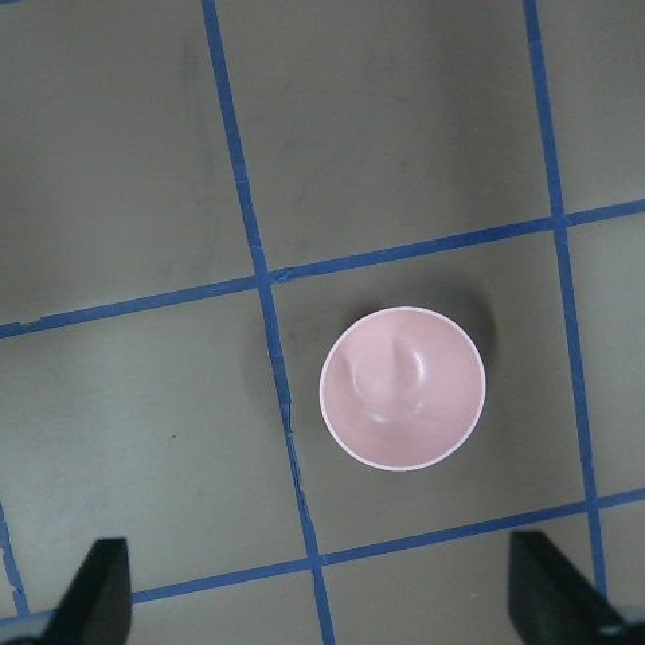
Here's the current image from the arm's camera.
**Question:** How far off are the gripper fingertips from the small deep pink bowl at <402, 379> in cm? Round it.
**Answer:** 34 cm

